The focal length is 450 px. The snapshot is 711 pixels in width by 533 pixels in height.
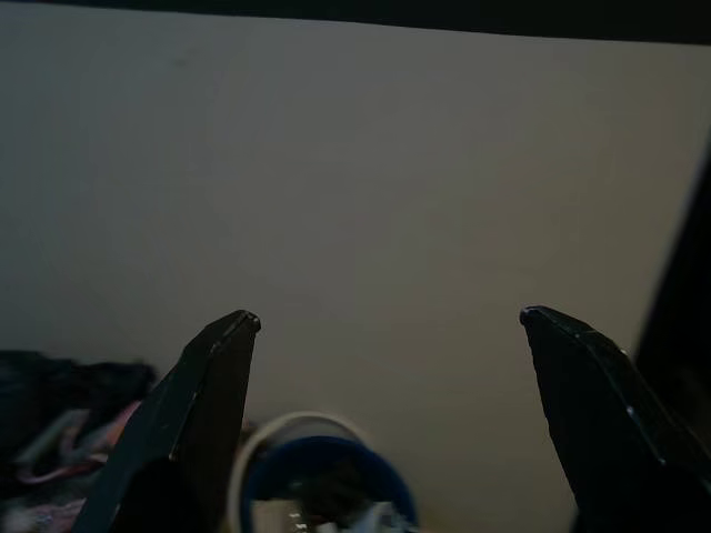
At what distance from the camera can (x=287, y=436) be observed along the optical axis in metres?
0.85

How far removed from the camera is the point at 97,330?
877 mm

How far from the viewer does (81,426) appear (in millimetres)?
737

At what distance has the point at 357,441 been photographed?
0.86m

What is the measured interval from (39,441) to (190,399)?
835mm

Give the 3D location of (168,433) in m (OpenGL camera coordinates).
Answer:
(-0.028, -0.025, -0.067)

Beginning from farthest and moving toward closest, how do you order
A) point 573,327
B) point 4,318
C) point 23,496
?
point 4,318
point 23,496
point 573,327

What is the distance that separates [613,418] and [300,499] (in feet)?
2.77

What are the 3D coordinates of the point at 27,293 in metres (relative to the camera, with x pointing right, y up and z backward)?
(-0.644, -0.056, -0.872)

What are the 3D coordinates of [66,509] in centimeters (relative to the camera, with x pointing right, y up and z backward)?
(-41.5, -34.6, -63.7)

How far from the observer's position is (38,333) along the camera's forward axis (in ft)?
2.94

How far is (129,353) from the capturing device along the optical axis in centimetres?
88.0

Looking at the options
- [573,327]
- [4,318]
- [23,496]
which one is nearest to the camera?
[573,327]

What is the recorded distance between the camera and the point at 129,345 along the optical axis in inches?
34.50

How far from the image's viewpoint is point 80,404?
0.78 meters

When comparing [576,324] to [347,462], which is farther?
[347,462]

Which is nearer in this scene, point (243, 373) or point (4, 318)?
point (243, 373)

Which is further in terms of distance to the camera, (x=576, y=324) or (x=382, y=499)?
(x=382, y=499)

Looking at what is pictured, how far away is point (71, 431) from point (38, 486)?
0.273 ft

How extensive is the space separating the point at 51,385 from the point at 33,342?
0.18 m

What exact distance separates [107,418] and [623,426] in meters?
0.88

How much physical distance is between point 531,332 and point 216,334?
73 millimetres

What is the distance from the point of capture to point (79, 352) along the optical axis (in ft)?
2.94
